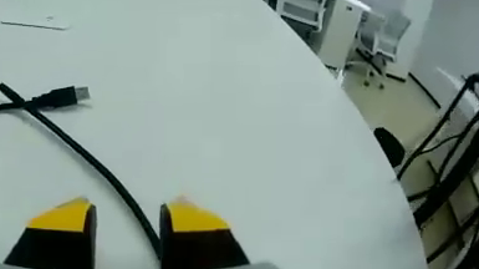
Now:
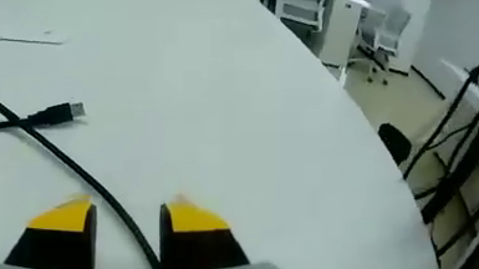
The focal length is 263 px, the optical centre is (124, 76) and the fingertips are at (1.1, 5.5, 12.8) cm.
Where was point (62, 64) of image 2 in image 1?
[65, 49]
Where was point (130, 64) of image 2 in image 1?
[132, 52]
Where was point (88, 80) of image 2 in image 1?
[91, 66]
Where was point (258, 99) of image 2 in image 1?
[259, 93]
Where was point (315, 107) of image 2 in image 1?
[314, 105]
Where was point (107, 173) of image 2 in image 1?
[112, 158]
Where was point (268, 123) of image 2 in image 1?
[268, 118]
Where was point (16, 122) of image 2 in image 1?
[21, 104]
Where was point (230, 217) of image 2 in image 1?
[229, 215]
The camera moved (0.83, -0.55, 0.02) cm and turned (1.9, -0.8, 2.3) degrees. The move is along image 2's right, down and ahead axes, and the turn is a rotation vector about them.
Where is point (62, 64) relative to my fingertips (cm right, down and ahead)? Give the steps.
Match in image 1: (65, 49)
Lens distortion: small
With the camera's turn undone = (65, 49) rotated by (-1.9, 0.8, -2.3) degrees = (68, 60)
Shift in x = 68 - 62 = 6 px, too small to triangulate
Depth by eye ≈ 33.0 cm
Right of the camera ≈ -7.9 cm
Down from the camera ≈ -1.6 cm
From the fingertips = (right, down, depth) - fingertips = (-7.9, -1.6, 33.0) - (1.1, 5.5, 12.8) = (-9.0, -7.1, 20.2) cm
Between the fingers? no
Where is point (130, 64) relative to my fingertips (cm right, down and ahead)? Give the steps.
Match in image 1: (132, 52)
Lens distortion: small
With the camera's turn undone = (132, 52) rotated by (-1.9, 0.8, -2.3) degrees = (135, 60)
Shift in x = 135 - 130 = 5 px, too small to triangulate
Depth by eye ≈ 33.6 cm
Right of the camera = (x - centre x) * depth / focal length = (130 - 124) * 33.6 / 263 = 0.8 cm
Down from the camera = (y - centre y) * depth / focal length = (64 - 76) * 33.6 / 263 = -1.5 cm
From the fingertips = (right, down, depth) - fingertips = (0.8, -1.5, 33.6) - (1.1, 5.5, 12.8) = (-0.3, -7.0, 20.8) cm
Between the fingers? no
